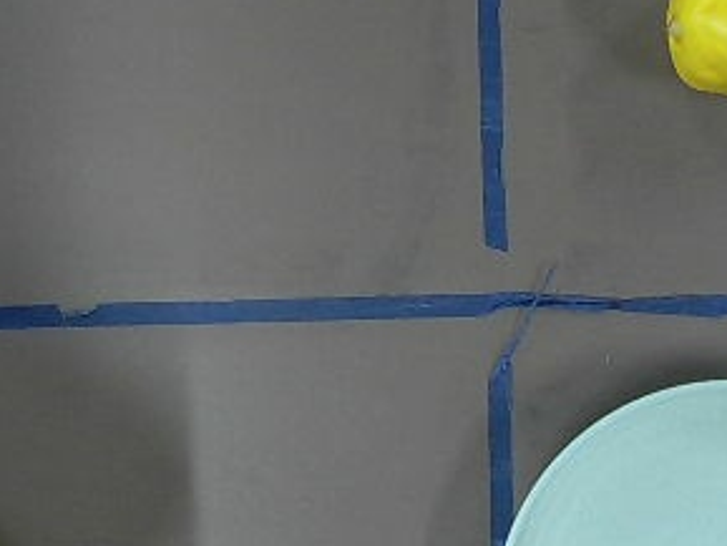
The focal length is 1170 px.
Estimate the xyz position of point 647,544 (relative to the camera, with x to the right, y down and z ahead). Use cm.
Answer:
(12.3, 11.6, 52.1)

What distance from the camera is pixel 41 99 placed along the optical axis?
0.507m

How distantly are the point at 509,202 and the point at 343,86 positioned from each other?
89 millimetres

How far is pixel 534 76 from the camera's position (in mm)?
510

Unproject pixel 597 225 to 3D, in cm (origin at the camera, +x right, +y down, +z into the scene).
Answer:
(10.3, -2.1, 51.7)

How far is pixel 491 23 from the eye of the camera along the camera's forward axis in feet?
1.667

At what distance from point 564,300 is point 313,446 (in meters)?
0.127

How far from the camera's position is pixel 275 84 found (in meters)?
0.508

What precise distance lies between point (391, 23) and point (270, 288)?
0.419 ft

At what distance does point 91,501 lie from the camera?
0.522 metres

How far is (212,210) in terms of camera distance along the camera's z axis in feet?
1.683

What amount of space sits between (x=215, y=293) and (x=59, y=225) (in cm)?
7.4

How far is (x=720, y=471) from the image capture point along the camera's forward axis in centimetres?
51.9

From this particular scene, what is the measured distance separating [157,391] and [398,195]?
0.446 feet

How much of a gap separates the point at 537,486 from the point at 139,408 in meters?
0.174

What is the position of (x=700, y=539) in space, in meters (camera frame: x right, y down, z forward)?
(0.146, 0.115, 0.522)

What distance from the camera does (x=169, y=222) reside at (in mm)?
513

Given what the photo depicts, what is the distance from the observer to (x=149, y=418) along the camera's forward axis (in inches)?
20.47
